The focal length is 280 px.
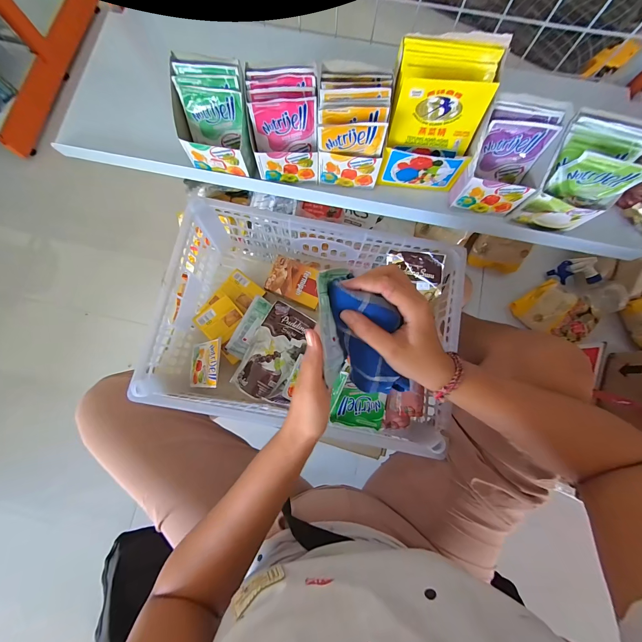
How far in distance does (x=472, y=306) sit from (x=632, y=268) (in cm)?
40.6

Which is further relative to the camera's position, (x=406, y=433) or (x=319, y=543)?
(x=406, y=433)

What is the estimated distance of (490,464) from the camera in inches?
13.66

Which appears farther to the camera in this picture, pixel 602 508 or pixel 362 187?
pixel 362 187

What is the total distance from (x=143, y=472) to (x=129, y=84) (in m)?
0.655

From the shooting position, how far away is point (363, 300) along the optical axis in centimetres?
26.4

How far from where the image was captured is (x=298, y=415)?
264 mm

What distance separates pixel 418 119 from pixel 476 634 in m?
0.466

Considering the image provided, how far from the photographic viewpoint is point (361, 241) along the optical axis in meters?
0.460

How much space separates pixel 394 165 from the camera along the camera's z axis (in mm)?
378

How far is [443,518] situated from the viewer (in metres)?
0.377

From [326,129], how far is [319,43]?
0.318m

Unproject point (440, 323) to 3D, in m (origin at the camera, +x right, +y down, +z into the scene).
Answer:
(0.192, 0.004, 0.456)

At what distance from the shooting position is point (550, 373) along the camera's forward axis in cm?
33.7

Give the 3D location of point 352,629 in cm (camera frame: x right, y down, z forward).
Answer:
(2.2, 21.4, 19.7)

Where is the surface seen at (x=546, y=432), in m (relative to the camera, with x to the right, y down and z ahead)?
(0.220, 0.109, 0.277)

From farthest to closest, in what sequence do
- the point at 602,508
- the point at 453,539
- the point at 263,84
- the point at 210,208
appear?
the point at 210,208, the point at 453,539, the point at 263,84, the point at 602,508

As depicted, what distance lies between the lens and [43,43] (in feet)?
3.045

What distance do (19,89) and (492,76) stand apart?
4.631ft

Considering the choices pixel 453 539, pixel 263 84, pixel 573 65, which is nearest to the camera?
pixel 263 84

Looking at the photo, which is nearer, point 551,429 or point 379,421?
point 551,429

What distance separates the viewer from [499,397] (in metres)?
0.294

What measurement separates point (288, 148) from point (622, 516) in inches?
20.39
